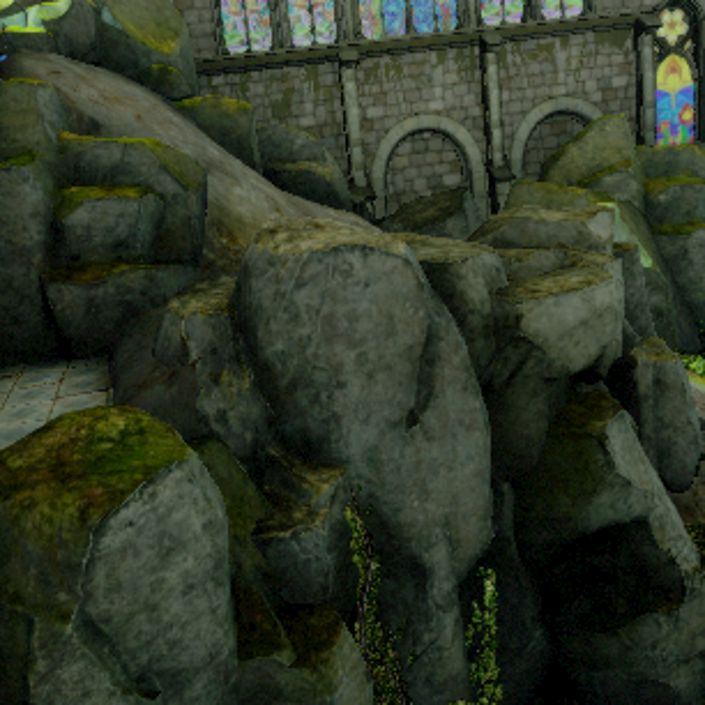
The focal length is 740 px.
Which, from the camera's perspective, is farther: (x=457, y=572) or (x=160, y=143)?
(x=160, y=143)

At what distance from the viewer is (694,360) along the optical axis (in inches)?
862

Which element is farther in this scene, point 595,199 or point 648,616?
point 595,199

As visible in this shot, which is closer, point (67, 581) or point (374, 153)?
point (67, 581)

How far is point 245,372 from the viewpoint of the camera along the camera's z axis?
10.1 meters

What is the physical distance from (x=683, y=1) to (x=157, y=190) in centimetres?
2138

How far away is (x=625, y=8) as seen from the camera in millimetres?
25443

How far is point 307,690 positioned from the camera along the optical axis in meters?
8.14

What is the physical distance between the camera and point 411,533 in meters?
10.5

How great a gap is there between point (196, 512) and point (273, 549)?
1.76 m

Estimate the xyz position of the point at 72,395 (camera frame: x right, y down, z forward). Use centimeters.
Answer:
(-431, 63, 1103)

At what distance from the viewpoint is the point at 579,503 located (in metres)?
11.7

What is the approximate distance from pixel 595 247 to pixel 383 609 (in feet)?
25.7

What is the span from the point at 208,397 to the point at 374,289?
2.62m

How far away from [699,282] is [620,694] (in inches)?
597

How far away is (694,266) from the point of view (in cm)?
2361

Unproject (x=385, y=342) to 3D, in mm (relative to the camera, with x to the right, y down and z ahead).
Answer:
(398, -182, 9963)

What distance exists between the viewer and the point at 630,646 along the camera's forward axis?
12141 mm

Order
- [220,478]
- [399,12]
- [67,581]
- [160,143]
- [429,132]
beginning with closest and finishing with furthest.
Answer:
[67,581] < [220,478] < [160,143] < [429,132] < [399,12]

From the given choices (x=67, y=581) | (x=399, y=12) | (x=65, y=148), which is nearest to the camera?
(x=67, y=581)

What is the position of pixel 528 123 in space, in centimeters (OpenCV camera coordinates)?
(594, -794, 2528)

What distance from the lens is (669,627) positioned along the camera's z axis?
12.0 m

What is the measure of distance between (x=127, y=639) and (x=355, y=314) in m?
4.62
